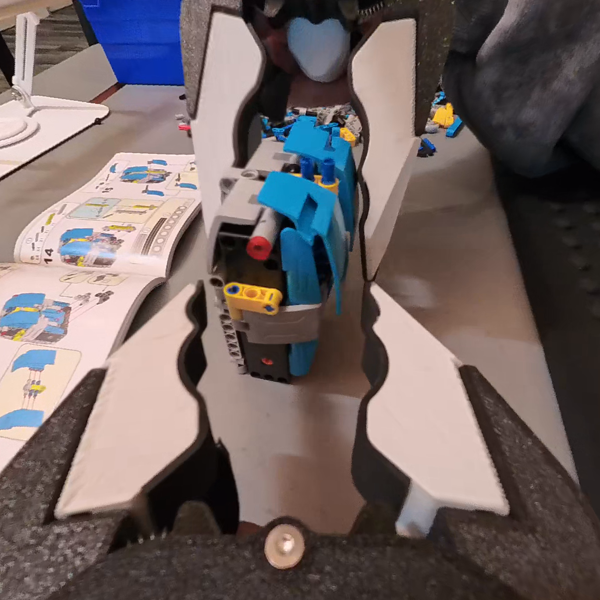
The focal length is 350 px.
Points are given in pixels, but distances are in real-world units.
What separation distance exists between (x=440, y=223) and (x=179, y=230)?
21.3 cm

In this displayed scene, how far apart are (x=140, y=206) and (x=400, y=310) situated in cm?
27.2

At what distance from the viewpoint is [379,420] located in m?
0.075

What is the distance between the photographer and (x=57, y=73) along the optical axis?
593mm

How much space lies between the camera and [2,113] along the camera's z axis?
469 millimetres

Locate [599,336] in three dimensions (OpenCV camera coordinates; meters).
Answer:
(0.165, 0.021, 0.199)

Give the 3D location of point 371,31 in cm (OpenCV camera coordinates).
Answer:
(2.7, -10.2, 14.2)

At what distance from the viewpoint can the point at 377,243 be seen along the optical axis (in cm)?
16.4

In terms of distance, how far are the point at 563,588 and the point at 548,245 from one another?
10.15 inches

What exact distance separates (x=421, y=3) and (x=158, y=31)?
483 millimetres

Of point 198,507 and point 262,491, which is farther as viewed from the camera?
point 262,491

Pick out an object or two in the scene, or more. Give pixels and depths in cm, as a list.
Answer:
- blue bin (137, 28): 48.4 cm
- open booklet (19, 333): 21.1 cm

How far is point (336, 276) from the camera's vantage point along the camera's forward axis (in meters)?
0.135

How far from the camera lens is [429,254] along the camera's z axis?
0.276 metres

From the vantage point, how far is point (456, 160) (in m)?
0.371

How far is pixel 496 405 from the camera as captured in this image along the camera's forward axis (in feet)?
0.262

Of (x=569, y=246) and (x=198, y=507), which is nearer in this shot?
(x=198, y=507)

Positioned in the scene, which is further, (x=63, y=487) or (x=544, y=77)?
(x=544, y=77)
